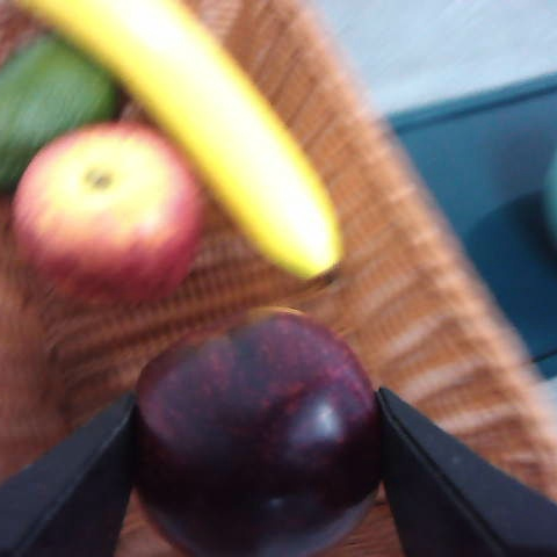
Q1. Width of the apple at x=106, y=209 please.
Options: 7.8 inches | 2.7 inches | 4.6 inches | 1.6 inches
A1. 2.7 inches

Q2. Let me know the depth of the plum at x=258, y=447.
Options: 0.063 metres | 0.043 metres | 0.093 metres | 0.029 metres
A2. 0.093 metres

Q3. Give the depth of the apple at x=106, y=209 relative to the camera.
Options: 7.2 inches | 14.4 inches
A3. 7.2 inches

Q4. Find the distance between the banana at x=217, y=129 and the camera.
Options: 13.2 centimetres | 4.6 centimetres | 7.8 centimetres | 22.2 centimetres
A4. 22.2 centimetres

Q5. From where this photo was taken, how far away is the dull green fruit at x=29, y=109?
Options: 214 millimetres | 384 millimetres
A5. 214 millimetres

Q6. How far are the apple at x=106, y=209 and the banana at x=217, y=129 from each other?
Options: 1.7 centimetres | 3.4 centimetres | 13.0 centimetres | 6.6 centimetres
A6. 6.6 centimetres

